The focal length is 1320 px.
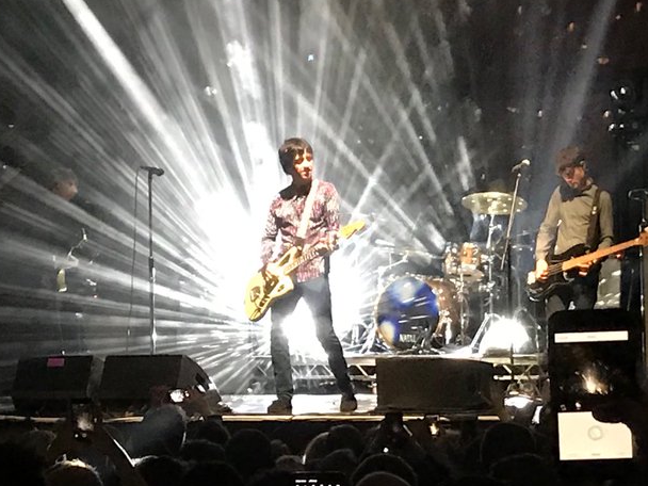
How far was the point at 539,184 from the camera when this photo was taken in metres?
16.8

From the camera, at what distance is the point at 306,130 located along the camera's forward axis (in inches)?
675

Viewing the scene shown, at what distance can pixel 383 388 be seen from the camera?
24.1ft

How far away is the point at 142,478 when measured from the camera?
136 inches

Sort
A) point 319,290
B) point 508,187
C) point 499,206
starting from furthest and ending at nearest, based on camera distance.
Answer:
point 508,187 → point 499,206 → point 319,290

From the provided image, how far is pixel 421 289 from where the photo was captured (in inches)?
534

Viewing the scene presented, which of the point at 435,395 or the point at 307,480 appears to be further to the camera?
the point at 435,395

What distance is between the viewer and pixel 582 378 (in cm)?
294

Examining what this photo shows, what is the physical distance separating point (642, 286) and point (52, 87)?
8473 mm

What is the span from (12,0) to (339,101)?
437 cm

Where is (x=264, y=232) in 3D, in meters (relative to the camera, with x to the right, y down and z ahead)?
(-0.44, -0.08, 9.79)

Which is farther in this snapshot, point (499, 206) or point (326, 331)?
point (499, 206)

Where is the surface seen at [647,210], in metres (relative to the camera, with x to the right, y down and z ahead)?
(2.95, -0.30, 12.00)

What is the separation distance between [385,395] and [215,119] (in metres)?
10.4

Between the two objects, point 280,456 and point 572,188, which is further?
point 572,188

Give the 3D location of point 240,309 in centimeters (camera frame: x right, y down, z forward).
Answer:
(-95, 76, 1501)

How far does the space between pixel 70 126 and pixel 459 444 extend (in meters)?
11.3

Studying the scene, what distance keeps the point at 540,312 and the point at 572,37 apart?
4775 millimetres

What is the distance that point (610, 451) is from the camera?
283cm

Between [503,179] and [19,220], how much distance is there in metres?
6.30

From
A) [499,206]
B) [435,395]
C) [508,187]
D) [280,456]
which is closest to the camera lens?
[280,456]

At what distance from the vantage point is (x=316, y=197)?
31.0 ft

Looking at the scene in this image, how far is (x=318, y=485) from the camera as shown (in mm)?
2382
